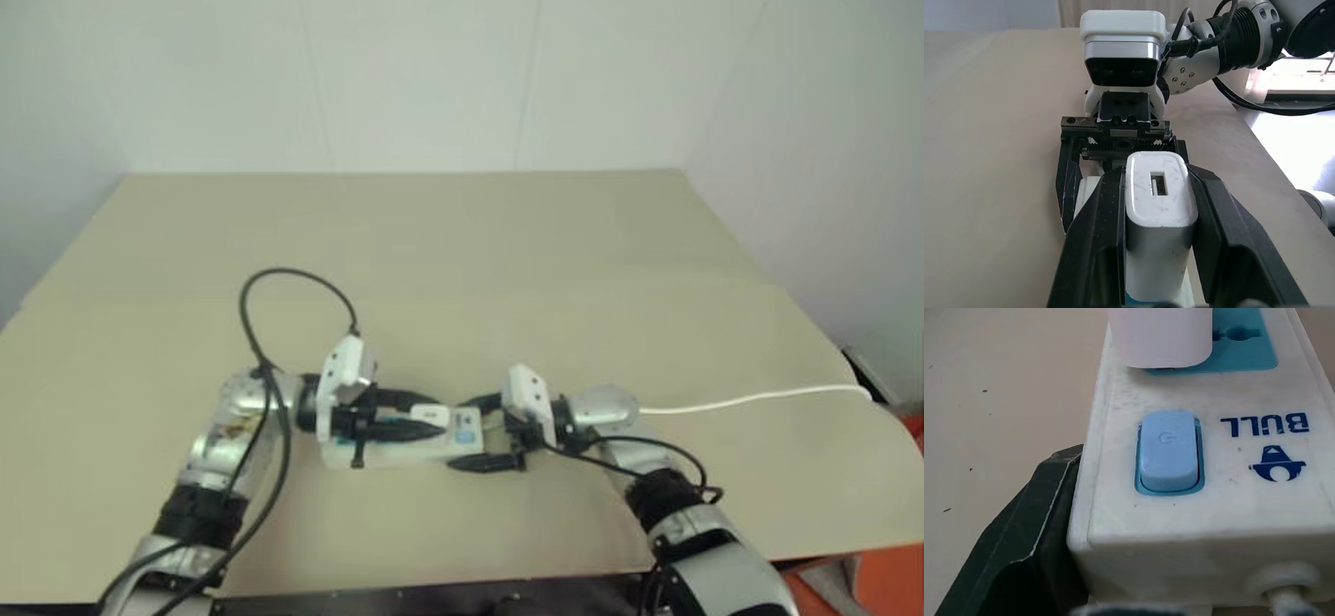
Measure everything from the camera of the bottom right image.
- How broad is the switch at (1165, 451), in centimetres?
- Around 1.2 cm.
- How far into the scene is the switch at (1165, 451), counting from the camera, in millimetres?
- Around 71 mm.
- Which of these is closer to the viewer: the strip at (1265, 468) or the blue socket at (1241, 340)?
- The strip.
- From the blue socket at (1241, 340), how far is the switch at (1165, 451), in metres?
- Around 0.049 m.
